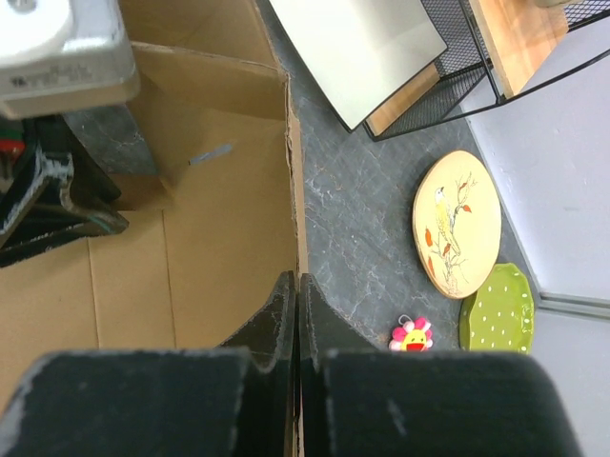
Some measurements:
Roughly how far is point (x=336, y=107) from point (x=213, y=151) in the actual scene? I need it in centimeters. Roughly is fine. Tell me briefly. 19 centimetres
How far into the scene is point (x=368, y=133), counting from the camera? I need it in centimeters. Roughly is fine. Tell me briefly. About 44 centimetres from the camera.
Give the depth of point (x=314, y=220) relative to the camera. I need it in centimeters. Roughly is fine. Tell me briefly. Roughly 40 centimetres from the viewpoint.
Q: distance between point (x=41, y=163) and point (x=314, y=220)? I need it in centimeters. Roughly is fine. Tell me briefly. Roughly 29 centimetres in a straight line.
How far do you reckon point (x=269, y=240) is from point (x=216, y=261)? I need it in centimeters. Roughly is fine. Tell me briefly. Roughly 6 centimetres.
What depth does the camera see point (x=269, y=240) at? I need it in centimeters. Roughly is fine. Tell me briefly. Estimated at 20 centimetres.
